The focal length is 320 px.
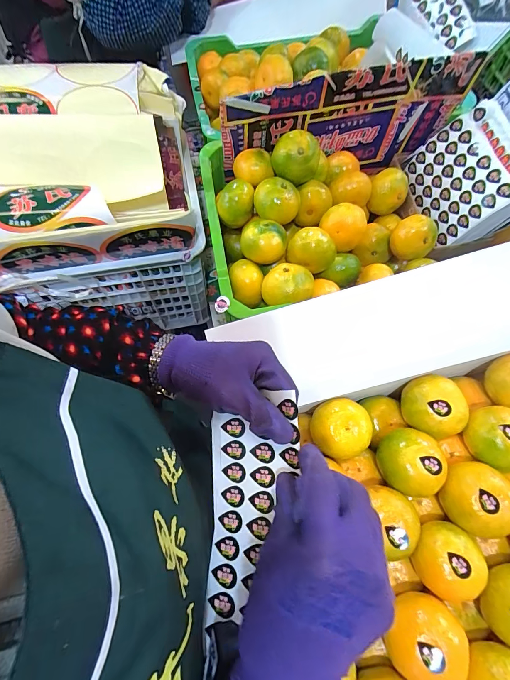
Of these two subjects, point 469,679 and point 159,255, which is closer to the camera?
point 469,679

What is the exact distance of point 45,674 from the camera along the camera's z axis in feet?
0.33

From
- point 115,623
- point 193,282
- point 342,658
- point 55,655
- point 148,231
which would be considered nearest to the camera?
point 55,655

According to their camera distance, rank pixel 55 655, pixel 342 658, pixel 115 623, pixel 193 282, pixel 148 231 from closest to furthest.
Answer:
1. pixel 55 655
2. pixel 115 623
3. pixel 342 658
4. pixel 148 231
5. pixel 193 282

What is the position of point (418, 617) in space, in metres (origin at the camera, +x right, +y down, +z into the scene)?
(0.150, 0.258, 0.309)

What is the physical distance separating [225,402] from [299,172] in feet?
1.19

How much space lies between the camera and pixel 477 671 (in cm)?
29.6

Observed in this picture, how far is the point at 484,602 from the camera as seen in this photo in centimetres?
31.7

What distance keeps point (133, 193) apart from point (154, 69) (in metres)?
0.21

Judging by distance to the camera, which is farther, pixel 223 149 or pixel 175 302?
pixel 175 302

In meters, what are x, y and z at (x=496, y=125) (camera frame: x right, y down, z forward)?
(0.345, -0.310, 0.480)

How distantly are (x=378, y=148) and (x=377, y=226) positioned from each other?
14.9 centimetres

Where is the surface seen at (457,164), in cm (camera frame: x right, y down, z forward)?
(31.1, -27.3, 51.3)

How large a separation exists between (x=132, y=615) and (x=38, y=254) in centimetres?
47.4

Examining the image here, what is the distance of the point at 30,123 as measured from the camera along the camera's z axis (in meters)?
0.53

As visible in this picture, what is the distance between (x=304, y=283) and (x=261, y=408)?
21.2 centimetres

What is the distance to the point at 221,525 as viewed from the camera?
28.3cm

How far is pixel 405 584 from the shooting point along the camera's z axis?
34.2cm

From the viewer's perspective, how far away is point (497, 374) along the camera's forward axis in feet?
1.24

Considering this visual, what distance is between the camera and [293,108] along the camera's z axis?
460 mm

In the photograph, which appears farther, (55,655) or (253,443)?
(253,443)

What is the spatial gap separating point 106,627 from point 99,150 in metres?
0.65

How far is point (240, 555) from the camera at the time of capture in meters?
0.27
